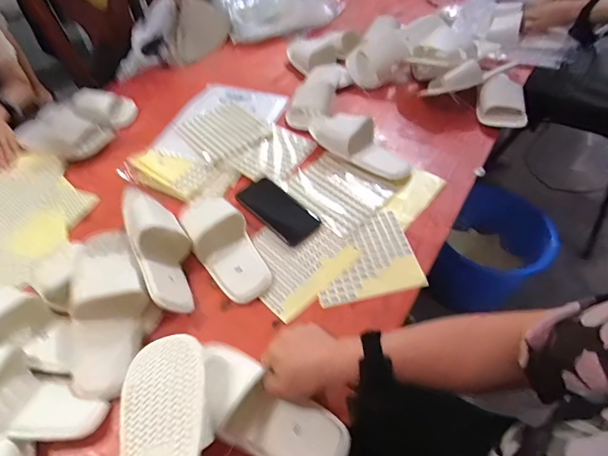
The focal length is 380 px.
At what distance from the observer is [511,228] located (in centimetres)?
103.2

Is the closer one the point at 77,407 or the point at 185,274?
the point at 77,407

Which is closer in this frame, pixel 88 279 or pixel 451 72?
pixel 88 279

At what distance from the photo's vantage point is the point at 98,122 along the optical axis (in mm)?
845

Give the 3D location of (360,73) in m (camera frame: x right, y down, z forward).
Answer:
(0.136, -0.371, 0.918)

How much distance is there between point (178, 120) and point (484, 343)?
74.9cm

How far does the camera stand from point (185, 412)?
39.7 cm

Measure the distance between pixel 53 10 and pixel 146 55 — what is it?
0.291 meters

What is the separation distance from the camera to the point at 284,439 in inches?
17.54

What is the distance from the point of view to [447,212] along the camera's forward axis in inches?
26.87

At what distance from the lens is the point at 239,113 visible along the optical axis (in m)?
0.860

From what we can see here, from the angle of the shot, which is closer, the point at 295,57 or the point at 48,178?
the point at 48,178

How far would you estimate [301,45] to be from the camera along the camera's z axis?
3.395 ft

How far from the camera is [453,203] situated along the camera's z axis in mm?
701

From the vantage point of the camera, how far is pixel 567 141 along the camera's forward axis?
3.774 ft

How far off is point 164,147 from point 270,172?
23.7cm

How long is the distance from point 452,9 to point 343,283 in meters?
0.974

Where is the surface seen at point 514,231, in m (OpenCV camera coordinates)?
(0.571, 0.010, 1.037)

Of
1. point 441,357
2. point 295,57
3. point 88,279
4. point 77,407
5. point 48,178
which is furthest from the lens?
point 295,57

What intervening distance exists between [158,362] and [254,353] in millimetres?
133

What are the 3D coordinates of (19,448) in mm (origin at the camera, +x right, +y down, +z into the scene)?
(-323, 250, 432)

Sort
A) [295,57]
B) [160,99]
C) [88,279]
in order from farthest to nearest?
[295,57]
[160,99]
[88,279]

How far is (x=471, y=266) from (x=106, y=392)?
78.5 cm
